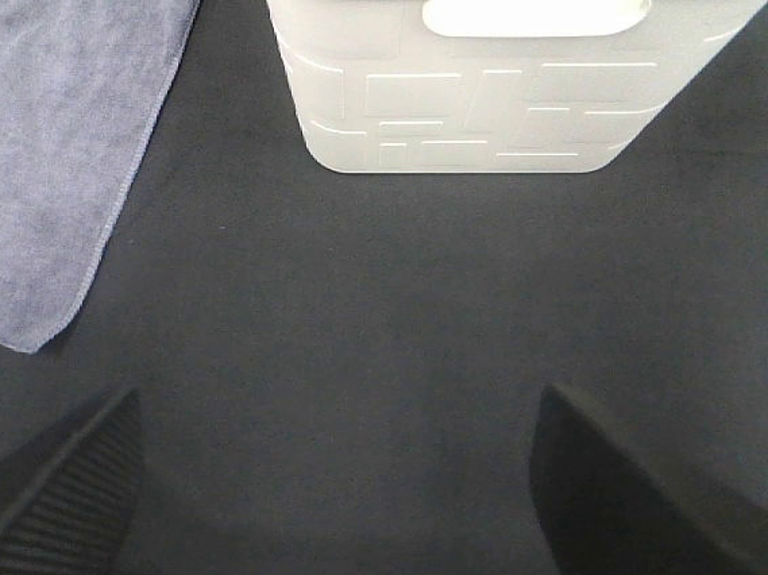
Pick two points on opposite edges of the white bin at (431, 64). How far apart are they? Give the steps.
True size: about 20.0 cm
Edge pixels: (285, 64), (703, 64)
Size in pixels = 703 - 285 = 418 px
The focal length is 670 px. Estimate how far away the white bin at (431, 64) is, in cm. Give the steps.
Distance from the camera = focal length * true size / size in pixels = 670 * 20.0 / 418 = 32.1 cm
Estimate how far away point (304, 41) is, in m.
0.309
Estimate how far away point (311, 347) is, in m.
0.411
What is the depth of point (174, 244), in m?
0.437
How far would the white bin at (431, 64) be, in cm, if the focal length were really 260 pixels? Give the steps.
Distance from the camera = focal length * true size / size in pixels = 260 * 20.0 / 418 = 12.4 cm
